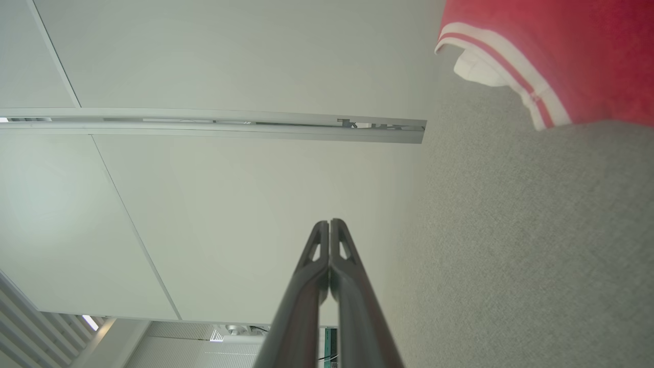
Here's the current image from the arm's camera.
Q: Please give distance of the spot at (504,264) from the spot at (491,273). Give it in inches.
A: 0.7 in
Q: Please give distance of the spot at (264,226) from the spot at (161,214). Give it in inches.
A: 13.0 in
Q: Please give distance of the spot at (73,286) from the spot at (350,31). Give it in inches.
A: 53.8 in
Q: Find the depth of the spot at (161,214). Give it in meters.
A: 0.810 m
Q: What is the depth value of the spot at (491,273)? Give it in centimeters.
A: 20.5 cm
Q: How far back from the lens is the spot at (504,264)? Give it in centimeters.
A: 19.2 cm
